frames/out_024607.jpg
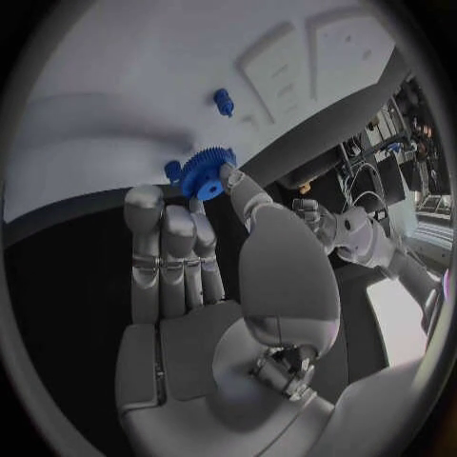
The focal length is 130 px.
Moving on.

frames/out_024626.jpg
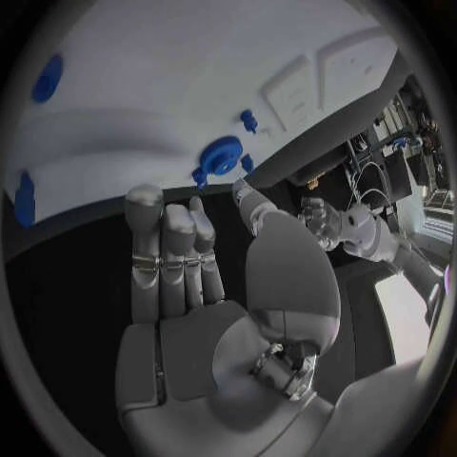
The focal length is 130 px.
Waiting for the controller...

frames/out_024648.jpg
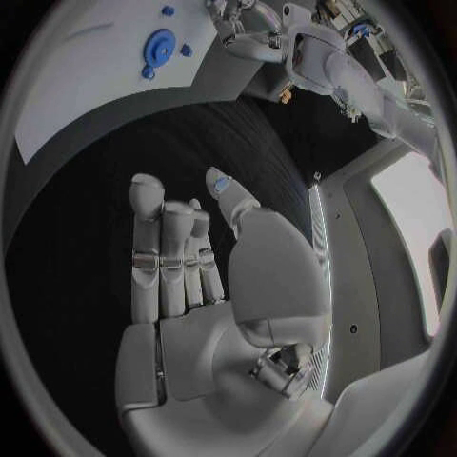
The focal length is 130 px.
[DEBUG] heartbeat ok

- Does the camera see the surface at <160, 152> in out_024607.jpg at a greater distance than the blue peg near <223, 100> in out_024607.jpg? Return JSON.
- {"value": true}
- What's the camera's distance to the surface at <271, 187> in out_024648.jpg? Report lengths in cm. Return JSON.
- {"value_cm": 137.8}
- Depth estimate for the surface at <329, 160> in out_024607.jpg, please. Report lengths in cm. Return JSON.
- {"value_cm": 90.2}
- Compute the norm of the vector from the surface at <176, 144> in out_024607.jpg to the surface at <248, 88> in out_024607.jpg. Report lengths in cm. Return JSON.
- {"value_cm": 8.6}
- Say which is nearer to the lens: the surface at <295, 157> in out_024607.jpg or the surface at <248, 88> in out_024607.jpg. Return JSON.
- {"value": "surface at <248, 88> in out_024607.jpg"}
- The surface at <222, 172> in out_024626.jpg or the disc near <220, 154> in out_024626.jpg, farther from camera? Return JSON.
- {"value": "surface at <222, 172> in out_024626.jpg"}
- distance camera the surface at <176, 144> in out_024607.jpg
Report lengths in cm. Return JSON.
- {"value_cm": 12.4}
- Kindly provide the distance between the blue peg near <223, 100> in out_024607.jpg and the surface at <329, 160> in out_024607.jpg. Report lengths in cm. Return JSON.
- {"value_cm": 135.1}
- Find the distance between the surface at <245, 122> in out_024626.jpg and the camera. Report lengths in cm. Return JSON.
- {"value_cm": 11.3}
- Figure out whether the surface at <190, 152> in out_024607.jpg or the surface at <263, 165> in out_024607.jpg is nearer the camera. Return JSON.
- {"value": "surface at <190, 152> in out_024607.jpg"}
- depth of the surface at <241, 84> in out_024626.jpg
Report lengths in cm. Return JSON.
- {"value_cm": 7.9}
